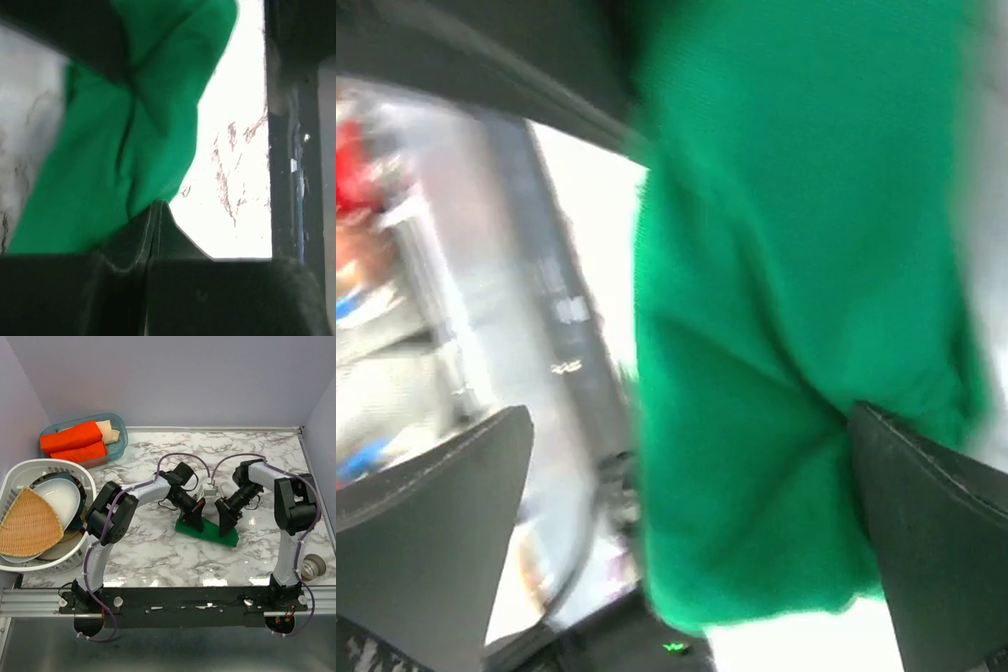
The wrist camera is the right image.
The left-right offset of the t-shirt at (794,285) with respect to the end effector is 2.3 cm right.
